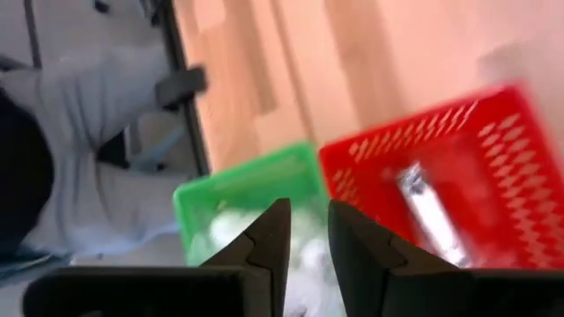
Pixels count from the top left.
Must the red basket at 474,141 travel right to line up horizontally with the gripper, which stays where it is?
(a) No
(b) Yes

(a)

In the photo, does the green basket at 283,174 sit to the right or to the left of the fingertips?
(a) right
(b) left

(b)

